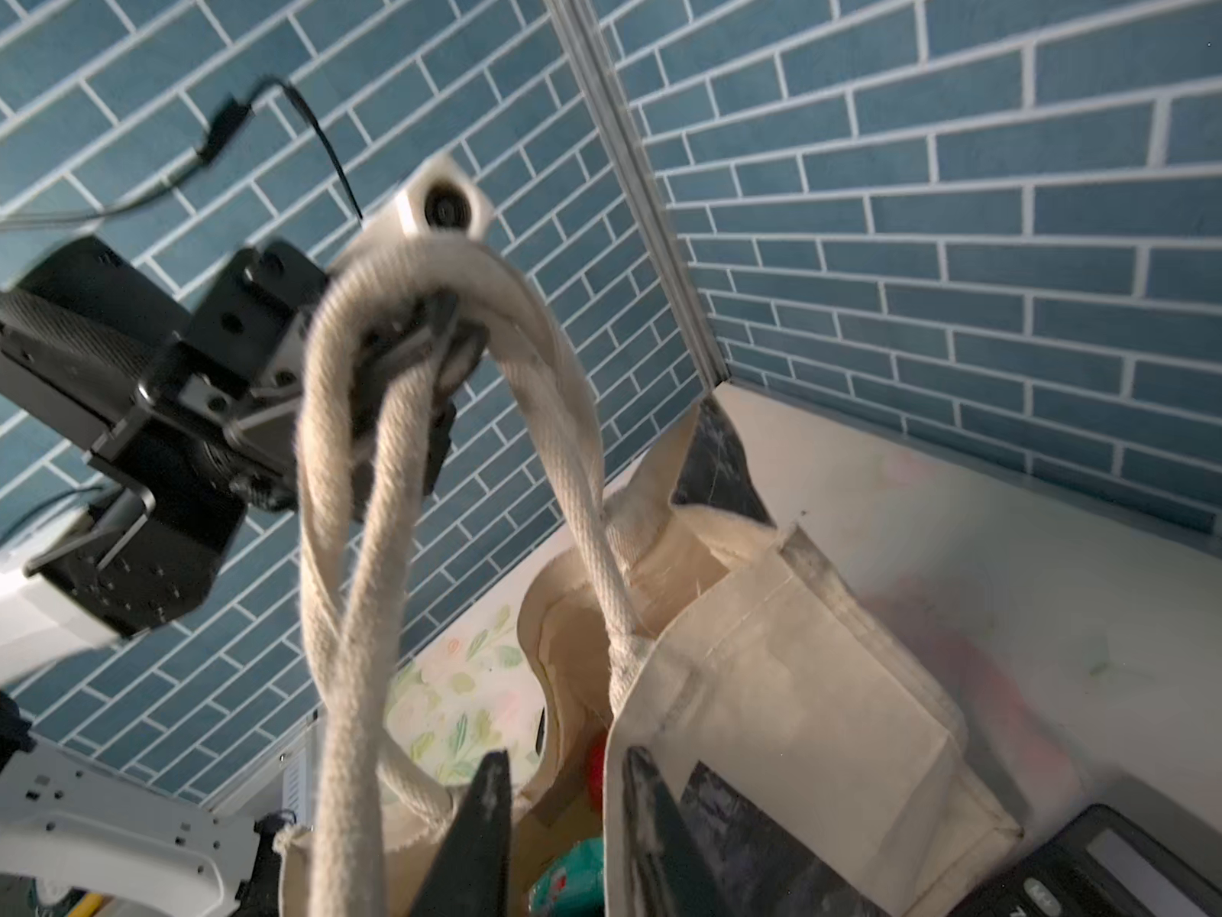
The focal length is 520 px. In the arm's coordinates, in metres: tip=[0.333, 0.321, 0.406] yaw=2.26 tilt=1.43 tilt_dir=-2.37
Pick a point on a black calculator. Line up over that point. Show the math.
Black calculator: pixel (1102, 870)
Spot straight below the gripper: below the picture
Error right in the picture: about 0.162 m
Error up in the picture: about 0.063 m
Picture right, in the arm's axes = (cos(yaw), sin(yaw)) = (cos(2.26), sin(2.26)) = (-0.636, 0.772)
Picture up, in the arm's axes = (-sin(yaw), cos(yaw)) = (-0.772, -0.636)
Move = error right * picture right + error up * picture up = 0.162 * (-0.636, 0.772) + 0.063 * (-0.772, -0.636) = (-0.152, 0.085) m
Target = tip + move = (0.333, 0.321) + (-0.152, 0.085) = (0.181, 0.406) m
Length of the move = sqrt((-0.152)^2 + 0.085^2) = 0.174 m
Lined up to begin with (within 0.02 m)? 0.174 >= 0.02, so no
